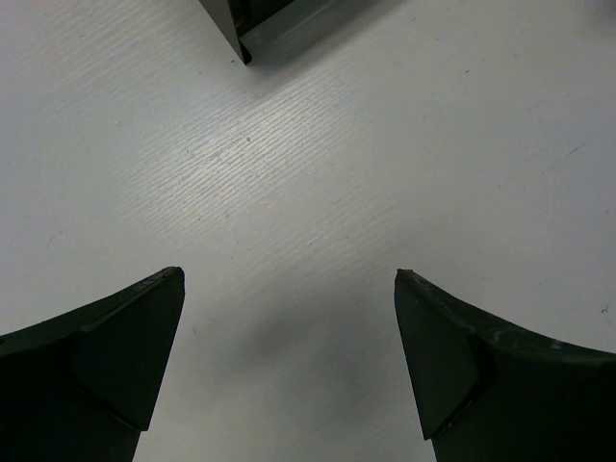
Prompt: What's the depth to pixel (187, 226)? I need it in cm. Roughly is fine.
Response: 26 centimeters.

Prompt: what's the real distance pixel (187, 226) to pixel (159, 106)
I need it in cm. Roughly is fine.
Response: 8 centimeters.

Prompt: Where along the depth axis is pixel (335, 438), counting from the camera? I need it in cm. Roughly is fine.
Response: 27 centimeters.

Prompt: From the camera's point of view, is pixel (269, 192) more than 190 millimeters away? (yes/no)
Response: Yes.

